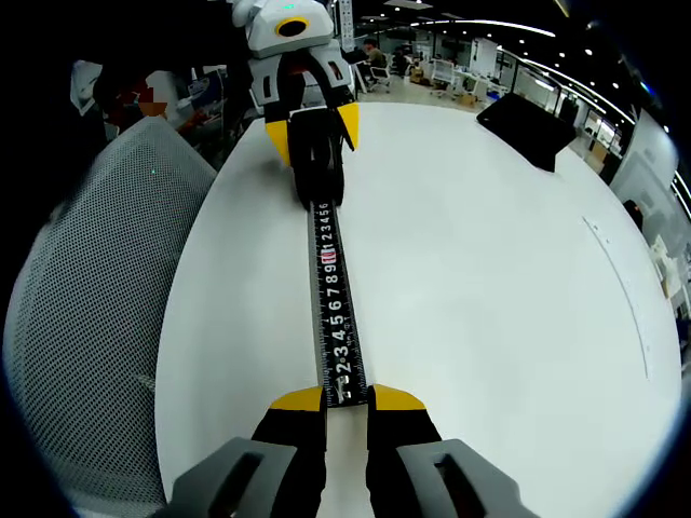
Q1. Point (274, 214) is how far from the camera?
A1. 211 millimeters from the camera.

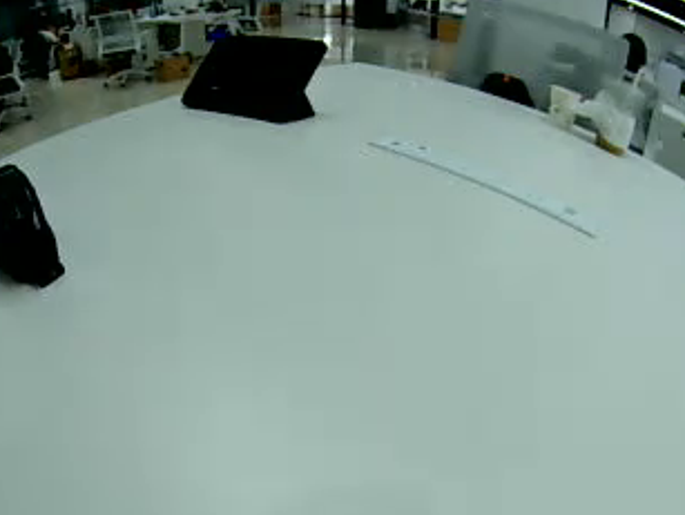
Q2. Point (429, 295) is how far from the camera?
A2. 330 millimeters from the camera.

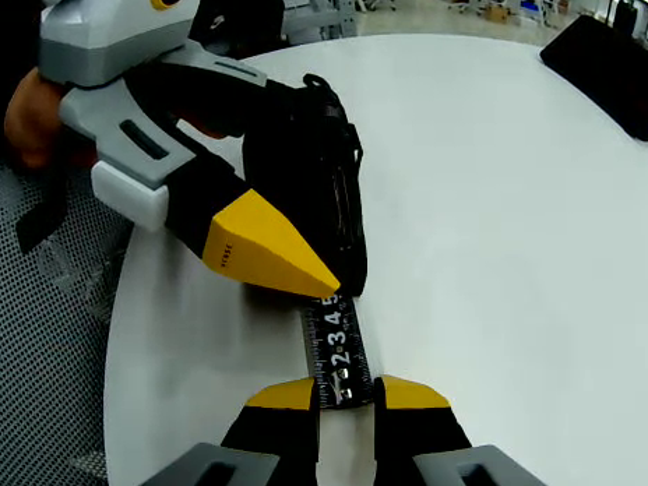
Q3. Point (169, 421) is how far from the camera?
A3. 125 millimeters from the camera.

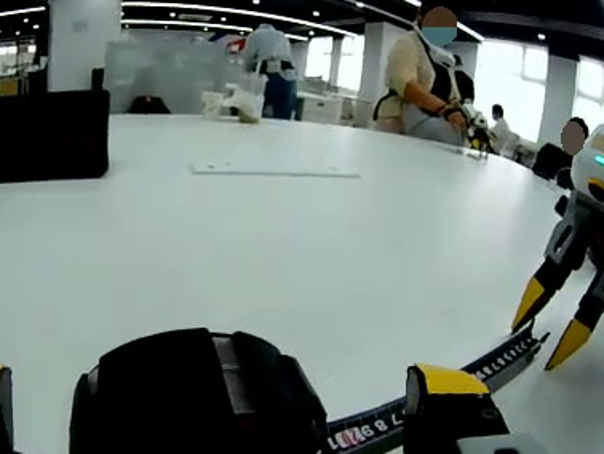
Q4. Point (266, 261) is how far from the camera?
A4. 303 millimeters from the camera.

